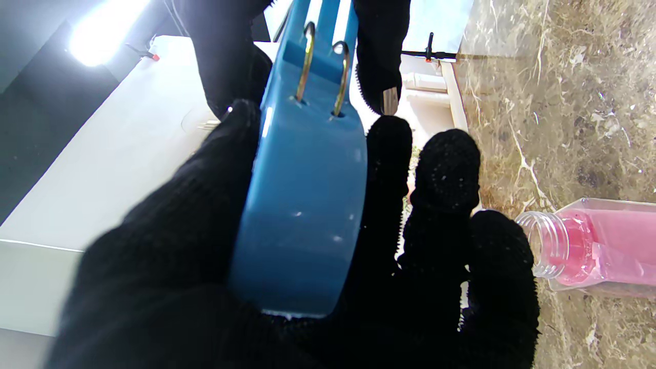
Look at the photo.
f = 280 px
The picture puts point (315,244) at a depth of 7.1 centimetres.
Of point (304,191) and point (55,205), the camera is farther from point (55,205).
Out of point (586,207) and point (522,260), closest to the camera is point (522,260).
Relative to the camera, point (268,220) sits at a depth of 6.9 centimetres.
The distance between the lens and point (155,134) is 91.0 centimetres.
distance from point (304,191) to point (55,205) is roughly 101.1 centimetres
